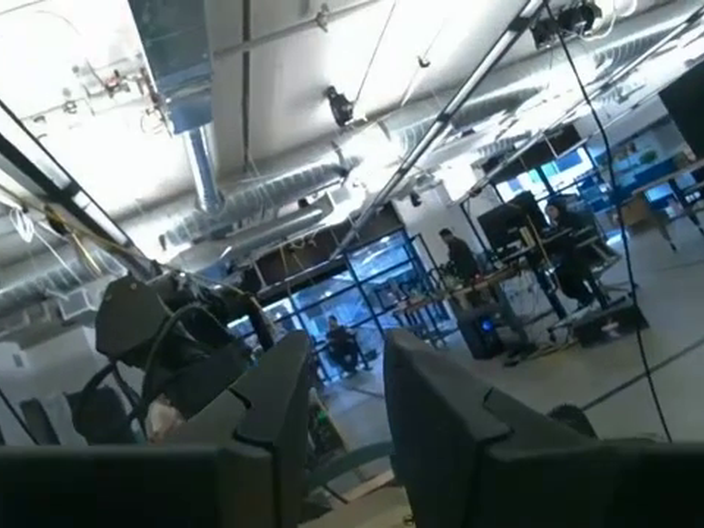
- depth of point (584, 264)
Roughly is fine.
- 4.7 meters
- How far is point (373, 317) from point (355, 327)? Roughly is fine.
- 0.2 meters
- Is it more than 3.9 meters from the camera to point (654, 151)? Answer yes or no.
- Yes
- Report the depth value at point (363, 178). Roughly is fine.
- 5.4 meters
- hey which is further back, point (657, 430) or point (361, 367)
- Point (361, 367)
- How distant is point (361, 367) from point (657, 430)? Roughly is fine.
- 3.1 meters
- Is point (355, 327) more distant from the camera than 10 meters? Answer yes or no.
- No
